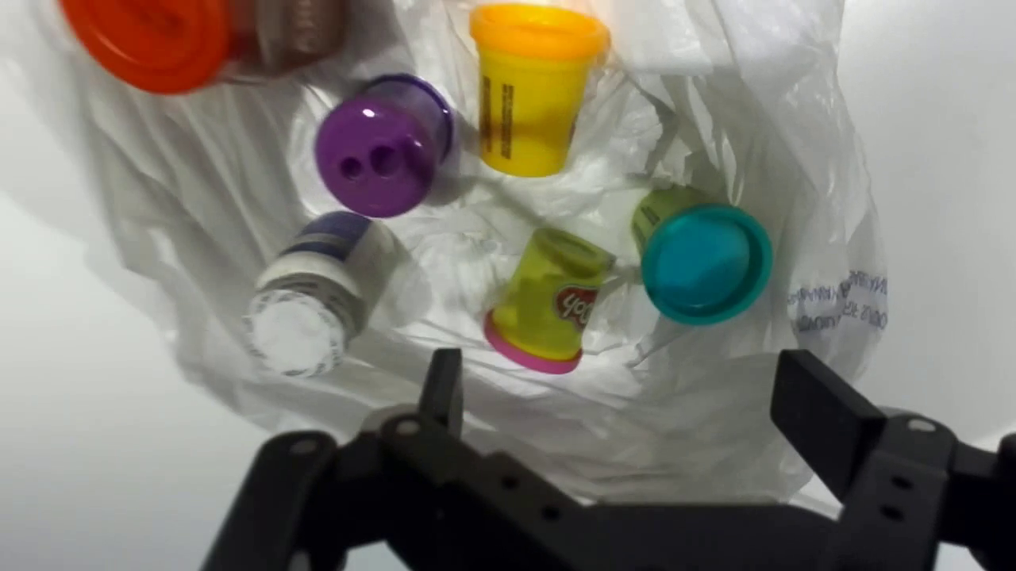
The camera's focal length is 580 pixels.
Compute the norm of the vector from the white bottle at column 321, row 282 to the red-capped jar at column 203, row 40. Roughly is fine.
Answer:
10 cm
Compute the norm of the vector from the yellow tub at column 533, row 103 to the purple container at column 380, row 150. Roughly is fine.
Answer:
6 cm
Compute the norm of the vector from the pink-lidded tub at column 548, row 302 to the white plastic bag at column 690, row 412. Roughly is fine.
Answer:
10 cm
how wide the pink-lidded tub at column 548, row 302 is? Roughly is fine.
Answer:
4 cm
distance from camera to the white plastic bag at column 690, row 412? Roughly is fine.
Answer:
30 cm
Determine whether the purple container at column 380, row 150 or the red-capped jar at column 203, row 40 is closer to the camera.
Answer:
The red-capped jar
